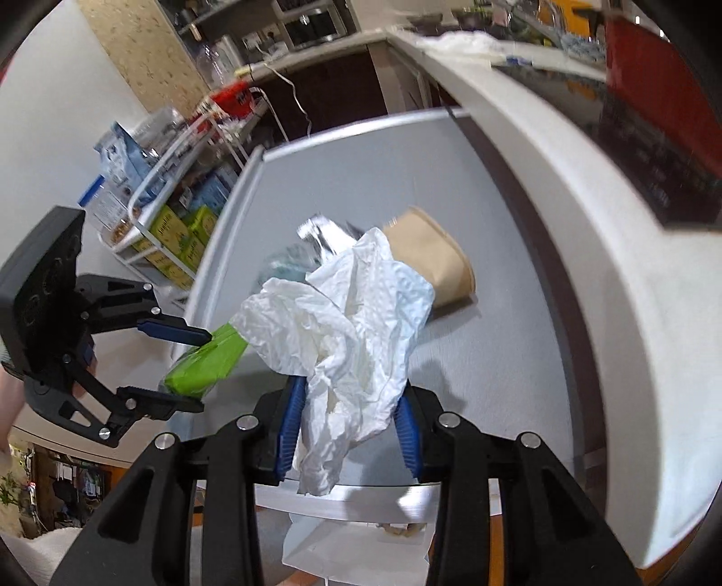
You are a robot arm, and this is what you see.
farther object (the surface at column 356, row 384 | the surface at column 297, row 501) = surface at column 297, row 501
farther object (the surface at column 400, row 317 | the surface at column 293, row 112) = surface at column 293, row 112
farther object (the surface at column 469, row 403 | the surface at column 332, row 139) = surface at column 332, row 139
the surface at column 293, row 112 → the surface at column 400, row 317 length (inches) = 54.8
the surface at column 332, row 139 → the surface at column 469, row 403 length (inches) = 17.6
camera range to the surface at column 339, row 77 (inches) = 38.0
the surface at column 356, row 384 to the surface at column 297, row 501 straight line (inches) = 5.8
